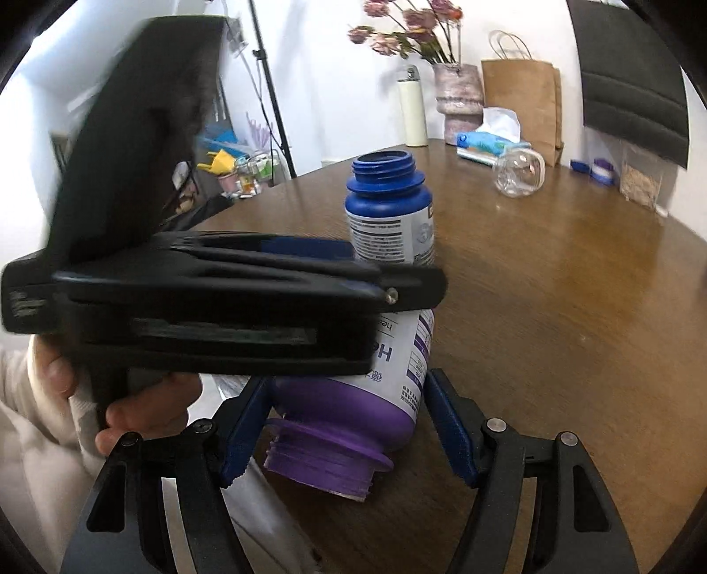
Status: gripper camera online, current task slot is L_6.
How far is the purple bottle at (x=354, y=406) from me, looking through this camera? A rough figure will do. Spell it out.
eight centimetres
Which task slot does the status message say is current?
The current task slot is L_6.
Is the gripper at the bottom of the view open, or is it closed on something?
It's closed around a purple and white bottle.
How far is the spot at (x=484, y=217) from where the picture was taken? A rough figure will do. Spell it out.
twenty-seven centimetres
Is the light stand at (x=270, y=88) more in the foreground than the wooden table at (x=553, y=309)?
no
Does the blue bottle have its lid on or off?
The blue bottle's lid is off, leaving its threaded neck uncovered.
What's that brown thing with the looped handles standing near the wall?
It's a brown paper bag.
